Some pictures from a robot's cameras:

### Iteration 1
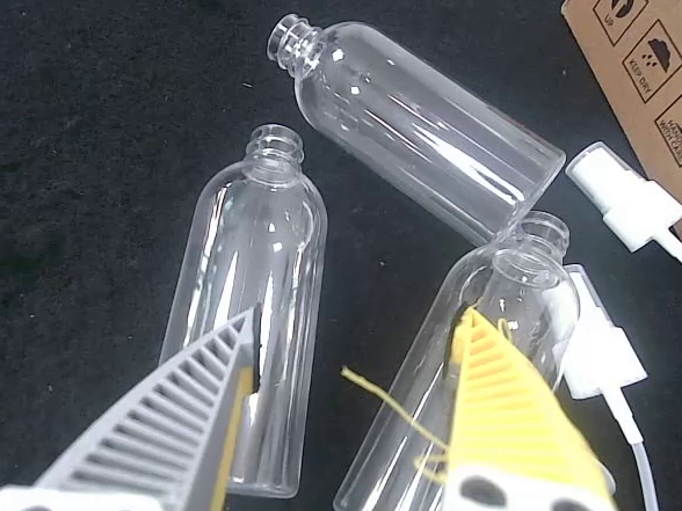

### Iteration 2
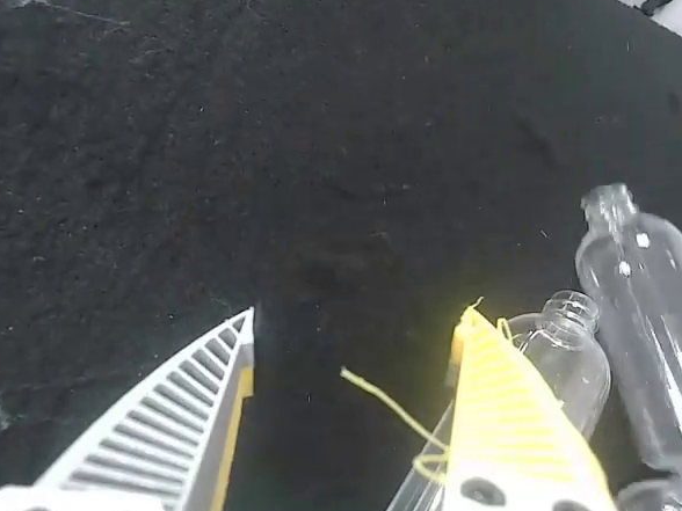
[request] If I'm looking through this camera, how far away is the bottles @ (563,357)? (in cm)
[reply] 16.6
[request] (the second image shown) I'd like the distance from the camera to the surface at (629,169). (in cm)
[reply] 27.8
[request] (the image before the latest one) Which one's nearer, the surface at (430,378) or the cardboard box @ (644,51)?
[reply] surface at (430,378)
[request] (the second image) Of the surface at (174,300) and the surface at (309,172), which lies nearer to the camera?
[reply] surface at (174,300)
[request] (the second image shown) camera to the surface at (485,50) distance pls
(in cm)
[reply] 27.8
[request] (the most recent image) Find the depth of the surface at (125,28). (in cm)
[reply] 22.2
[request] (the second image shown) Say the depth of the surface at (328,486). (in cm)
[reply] 17.2
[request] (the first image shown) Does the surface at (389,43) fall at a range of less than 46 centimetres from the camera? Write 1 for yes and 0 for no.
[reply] 1
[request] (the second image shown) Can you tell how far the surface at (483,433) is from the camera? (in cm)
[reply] 9.5
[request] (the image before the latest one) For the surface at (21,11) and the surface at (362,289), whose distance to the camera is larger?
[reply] surface at (21,11)
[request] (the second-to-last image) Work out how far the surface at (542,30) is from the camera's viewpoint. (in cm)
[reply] 25.9
